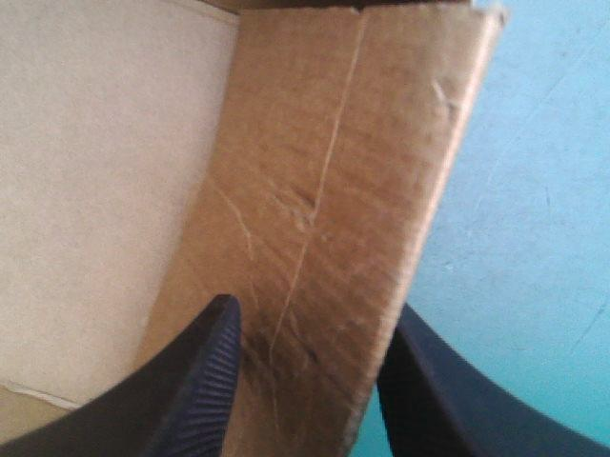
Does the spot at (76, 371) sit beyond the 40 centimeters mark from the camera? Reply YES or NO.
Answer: NO.
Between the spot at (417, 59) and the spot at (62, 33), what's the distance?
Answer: 14.3 centimeters.
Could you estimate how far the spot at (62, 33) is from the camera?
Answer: 17.6 centimeters.
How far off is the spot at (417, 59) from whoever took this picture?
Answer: 9.3 centimeters.
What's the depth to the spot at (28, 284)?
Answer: 19.5 centimeters.
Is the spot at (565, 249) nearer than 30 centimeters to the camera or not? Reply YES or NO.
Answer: YES.
